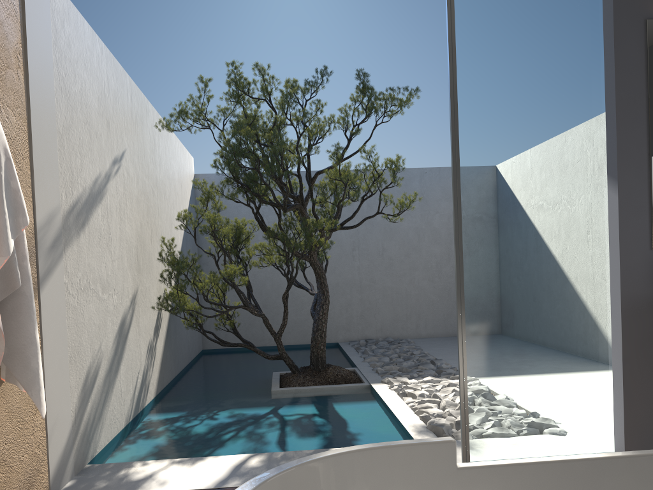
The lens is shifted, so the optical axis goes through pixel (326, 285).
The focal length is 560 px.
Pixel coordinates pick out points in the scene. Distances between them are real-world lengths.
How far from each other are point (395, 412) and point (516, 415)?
1461mm

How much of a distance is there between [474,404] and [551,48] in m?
2.06

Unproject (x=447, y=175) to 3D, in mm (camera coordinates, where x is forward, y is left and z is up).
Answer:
(9130, -1966, 1782)

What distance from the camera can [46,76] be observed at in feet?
10.5

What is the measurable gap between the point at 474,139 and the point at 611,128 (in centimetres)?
77

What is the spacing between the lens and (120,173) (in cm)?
468

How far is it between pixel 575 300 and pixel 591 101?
1138 mm

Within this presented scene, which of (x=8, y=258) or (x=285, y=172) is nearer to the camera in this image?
(x=8, y=258)

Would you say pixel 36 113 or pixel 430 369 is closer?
pixel 36 113

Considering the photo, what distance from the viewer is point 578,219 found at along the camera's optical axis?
3238mm

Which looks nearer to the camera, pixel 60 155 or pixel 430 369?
pixel 60 155

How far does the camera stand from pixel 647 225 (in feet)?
10.3

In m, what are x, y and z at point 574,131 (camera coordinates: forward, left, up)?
(3.22, -1.42, 0.88)

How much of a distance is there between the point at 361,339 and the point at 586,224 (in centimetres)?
604

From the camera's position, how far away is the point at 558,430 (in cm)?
326

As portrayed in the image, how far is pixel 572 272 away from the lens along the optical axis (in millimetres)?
3244

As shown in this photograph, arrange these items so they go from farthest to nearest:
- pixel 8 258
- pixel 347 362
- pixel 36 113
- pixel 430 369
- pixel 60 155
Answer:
1. pixel 347 362
2. pixel 430 369
3. pixel 60 155
4. pixel 36 113
5. pixel 8 258

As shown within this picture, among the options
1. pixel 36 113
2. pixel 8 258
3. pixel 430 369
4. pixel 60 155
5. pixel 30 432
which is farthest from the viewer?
pixel 430 369

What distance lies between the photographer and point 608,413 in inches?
129

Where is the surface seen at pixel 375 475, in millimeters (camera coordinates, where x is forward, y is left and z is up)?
(1455, -128, -488)

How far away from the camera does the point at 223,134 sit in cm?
519

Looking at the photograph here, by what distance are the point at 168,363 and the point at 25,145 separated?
3.66 m

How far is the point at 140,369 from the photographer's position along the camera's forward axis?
16.5ft
